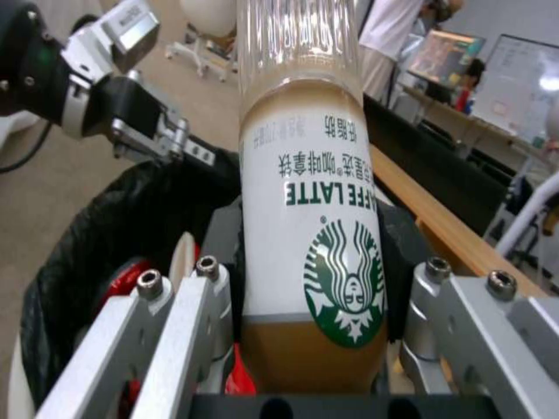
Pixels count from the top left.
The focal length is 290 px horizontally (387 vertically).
### Compared with point <427, 48>, is point <88, 172> farther from the camera?
Nope

### How far away does point <188, 62> sit from the point where this was shot? Give it in inches.
About 120.7 inches.

### What depth does the camera see point <130, 50> at? Give it in inches.
Close to 9.3 inches.

### Seen from the camera, which is farther off, point <53, 338> or point <151, 125>?
Point <151, 125> is more distant.

